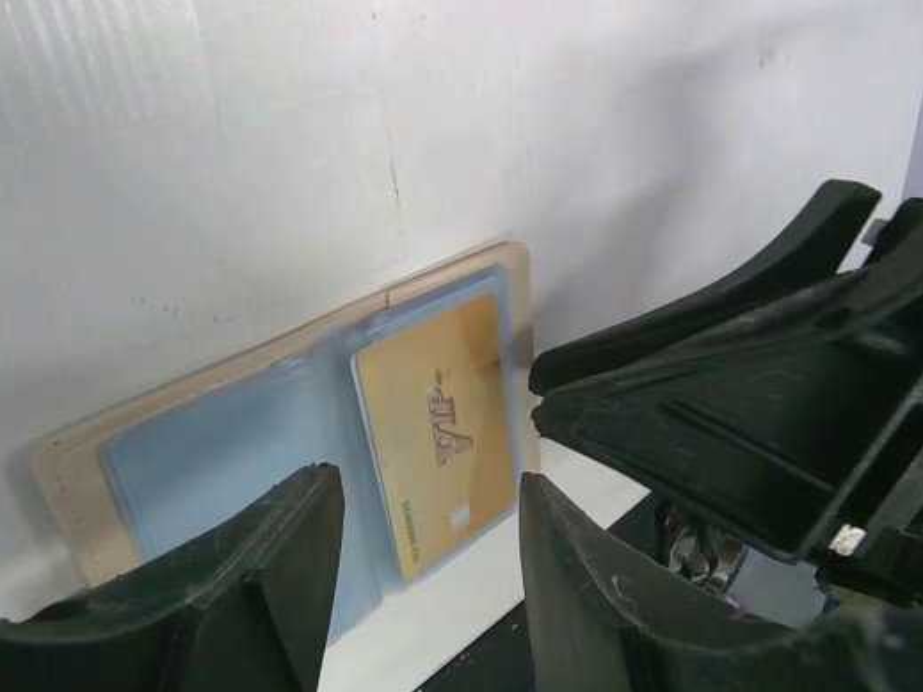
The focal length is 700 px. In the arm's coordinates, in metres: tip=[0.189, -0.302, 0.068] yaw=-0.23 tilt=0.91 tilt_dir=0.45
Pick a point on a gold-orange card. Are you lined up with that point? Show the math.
Gold-orange card: at (431, 379)
Going straight down, the gripper lands at: (289, 410)
Offset right in the image ≈ 0.049 m
Offset up in the image ≈ -0.003 m
Image right, in the arm's axes = (cos(yaw), sin(yaw)) = (cos(-0.23), sin(-0.23)) = (0.974, -0.228)
Image up, in the arm's axes = (-sin(yaw), cos(yaw)) = (0.228, 0.974)
Move = offset right × image right + offset up × image up = 0.049 × (0.974, -0.228) + (-0.003) × (0.228, 0.974) = (0.047, -0.014) m
New position = tip + move = (0.189, -0.302) + (0.047, -0.014) = (0.236, -0.316) m
Distance to move = √(0.047² + (-0.014)²) = 0.049 m
Lined up (within 0.02 m)? 0.049 ≥ 0.02, so no
